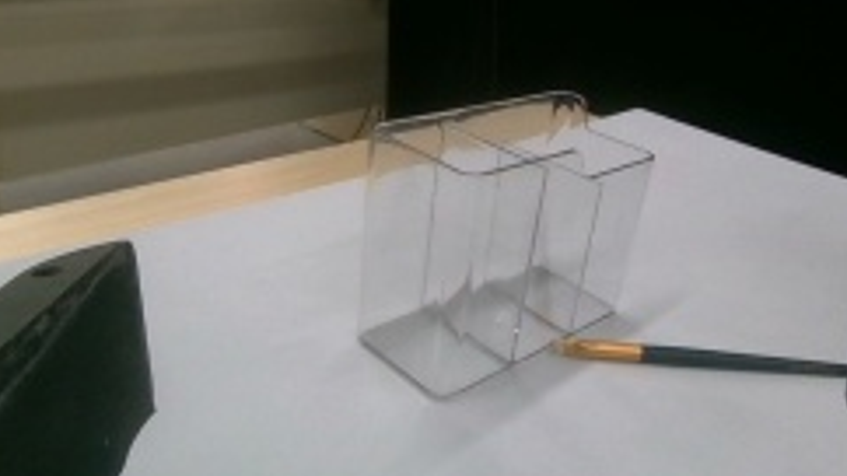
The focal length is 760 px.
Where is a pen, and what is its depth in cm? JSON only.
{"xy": [589, 351], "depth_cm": 34.3}
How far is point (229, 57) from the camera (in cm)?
166.6
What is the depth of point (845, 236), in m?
0.50
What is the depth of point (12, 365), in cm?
6.3
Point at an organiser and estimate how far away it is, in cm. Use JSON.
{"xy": [502, 187], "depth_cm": 27.6}
